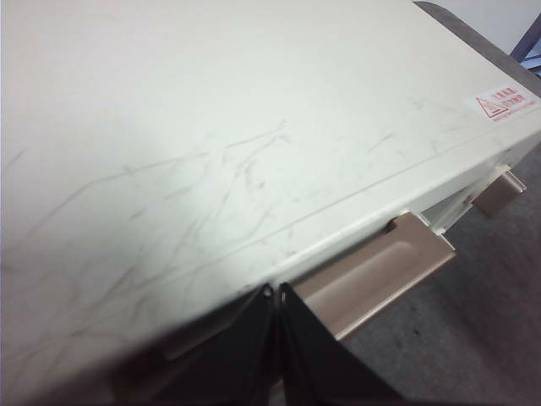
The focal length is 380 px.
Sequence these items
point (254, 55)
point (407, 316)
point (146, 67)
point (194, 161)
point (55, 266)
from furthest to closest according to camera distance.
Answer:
point (407, 316) > point (254, 55) > point (146, 67) > point (194, 161) > point (55, 266)

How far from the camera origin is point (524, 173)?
55.8cm

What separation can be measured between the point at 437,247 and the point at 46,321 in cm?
14.3

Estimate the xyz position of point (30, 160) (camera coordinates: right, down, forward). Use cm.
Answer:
(-8.5, -1.5, 13.3)

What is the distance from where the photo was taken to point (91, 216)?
124mm

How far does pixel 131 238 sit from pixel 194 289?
0.087 feet

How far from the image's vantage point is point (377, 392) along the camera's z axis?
6.6 centimetres

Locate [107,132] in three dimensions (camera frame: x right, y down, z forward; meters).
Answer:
(-0.064, -0.027, 0.146)

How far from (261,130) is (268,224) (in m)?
0.047

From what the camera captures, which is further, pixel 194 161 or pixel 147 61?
pixel 147 61

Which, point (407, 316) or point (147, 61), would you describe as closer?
point (147, 61)

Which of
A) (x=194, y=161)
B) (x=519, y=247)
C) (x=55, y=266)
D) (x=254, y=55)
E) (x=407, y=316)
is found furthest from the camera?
(x=519, y=247)

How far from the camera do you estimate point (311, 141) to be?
0.545 ft

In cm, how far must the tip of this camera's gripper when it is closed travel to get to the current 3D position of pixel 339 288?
2.8

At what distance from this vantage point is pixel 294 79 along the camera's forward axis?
0.190 m

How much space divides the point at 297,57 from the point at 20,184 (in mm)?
141

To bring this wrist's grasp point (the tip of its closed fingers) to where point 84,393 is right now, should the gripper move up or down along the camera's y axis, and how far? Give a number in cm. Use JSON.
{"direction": "down", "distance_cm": 2.3}

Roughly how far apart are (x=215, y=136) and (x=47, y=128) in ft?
0.200

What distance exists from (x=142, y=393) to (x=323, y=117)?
13.1 cm

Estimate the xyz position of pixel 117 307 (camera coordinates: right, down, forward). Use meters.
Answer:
(-0.045, 0.030, 0.109)

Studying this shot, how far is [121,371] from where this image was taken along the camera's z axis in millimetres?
110

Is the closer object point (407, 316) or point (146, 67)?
point (146, 67)

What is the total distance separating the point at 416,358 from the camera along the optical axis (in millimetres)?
340

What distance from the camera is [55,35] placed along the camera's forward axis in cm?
17.5

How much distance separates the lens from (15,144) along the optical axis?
0.445ft

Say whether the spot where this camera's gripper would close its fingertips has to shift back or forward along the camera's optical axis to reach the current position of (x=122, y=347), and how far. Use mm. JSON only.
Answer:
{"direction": "back", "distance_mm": 18}

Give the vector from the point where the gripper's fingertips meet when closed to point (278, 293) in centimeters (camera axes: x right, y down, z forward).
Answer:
(0.0, -0.1, -0.3)
